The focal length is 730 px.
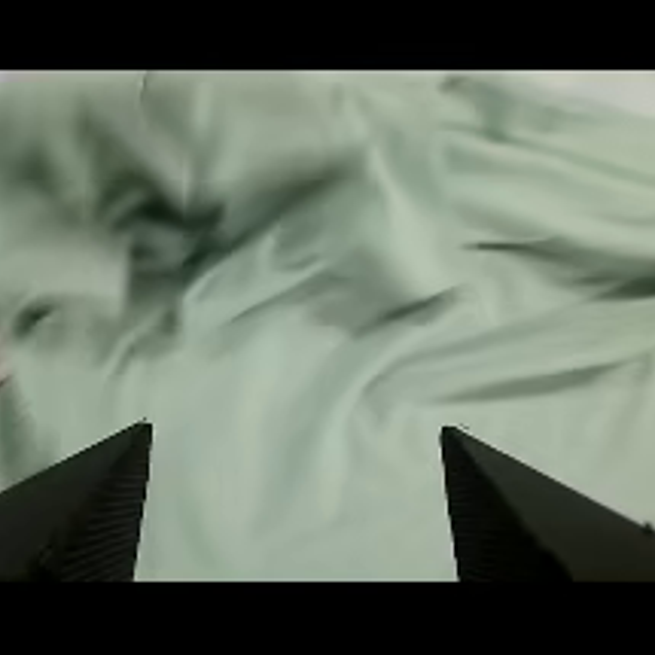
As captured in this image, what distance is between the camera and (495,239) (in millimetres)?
408

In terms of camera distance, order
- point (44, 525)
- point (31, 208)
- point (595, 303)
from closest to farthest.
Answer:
point (44, 525)
point (31, 208)
point (595, 303)

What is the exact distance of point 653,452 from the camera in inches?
18.48

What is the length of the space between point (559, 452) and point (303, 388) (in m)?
0.17

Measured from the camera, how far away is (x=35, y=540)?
0.08m

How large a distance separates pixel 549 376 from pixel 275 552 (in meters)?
0.19

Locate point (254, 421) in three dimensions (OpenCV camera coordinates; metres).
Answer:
(-0.035, 0.045, 0.345)

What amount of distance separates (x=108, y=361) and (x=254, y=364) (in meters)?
0.07

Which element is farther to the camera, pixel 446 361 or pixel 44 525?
pixel 446 361

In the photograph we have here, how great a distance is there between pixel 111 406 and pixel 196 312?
0.06 metres

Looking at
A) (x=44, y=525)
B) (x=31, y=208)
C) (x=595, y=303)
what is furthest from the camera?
(x=595, y=303)

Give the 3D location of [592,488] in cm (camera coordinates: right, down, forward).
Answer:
(16.1, 9.8, 44.7)

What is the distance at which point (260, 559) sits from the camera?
1.146ft

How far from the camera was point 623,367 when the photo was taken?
1.492ft

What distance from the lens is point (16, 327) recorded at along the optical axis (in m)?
0.30

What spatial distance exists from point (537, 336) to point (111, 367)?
0.24 m

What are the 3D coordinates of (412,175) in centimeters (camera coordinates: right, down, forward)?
(4.4, -8.0, 38.4)

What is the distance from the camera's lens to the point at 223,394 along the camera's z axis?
1.107 ft

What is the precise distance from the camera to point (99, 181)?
31.0cm

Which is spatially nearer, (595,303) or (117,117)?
(117,117)

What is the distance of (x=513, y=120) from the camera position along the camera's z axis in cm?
41.6

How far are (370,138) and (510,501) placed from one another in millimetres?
304

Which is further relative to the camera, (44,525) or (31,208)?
(31,208)
